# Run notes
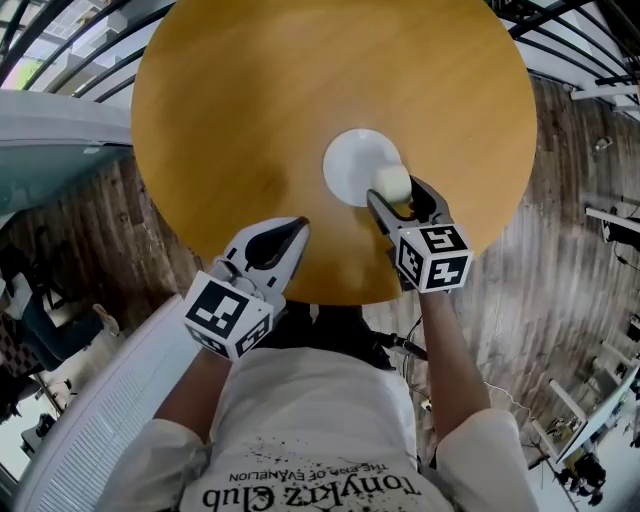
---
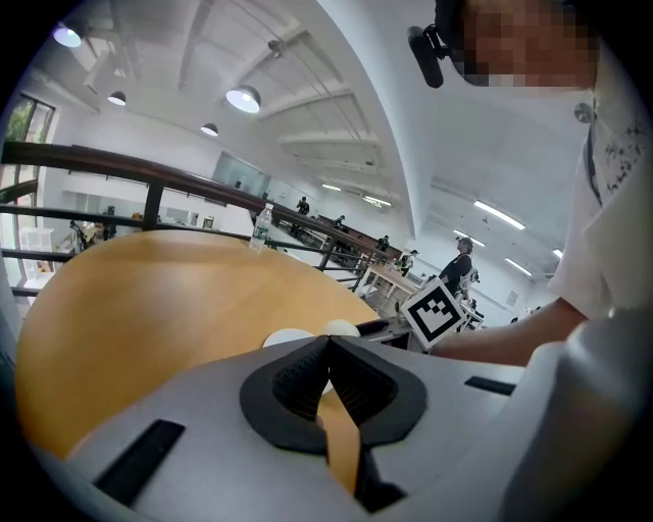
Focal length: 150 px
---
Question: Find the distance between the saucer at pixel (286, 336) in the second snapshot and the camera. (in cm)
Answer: 30

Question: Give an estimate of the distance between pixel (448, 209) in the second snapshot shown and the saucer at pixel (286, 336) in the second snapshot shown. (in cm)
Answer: 600

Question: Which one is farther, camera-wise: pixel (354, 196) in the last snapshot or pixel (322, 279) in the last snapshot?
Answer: pixel (354, 196) in the last snapshot

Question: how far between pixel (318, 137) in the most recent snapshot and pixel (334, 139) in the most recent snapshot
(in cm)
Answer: 55

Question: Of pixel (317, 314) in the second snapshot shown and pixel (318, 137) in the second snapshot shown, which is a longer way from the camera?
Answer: pixel (318, 137) in the second snapshot shown

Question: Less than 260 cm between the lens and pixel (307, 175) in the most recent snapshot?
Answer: no

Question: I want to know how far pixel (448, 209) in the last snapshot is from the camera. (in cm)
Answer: 426

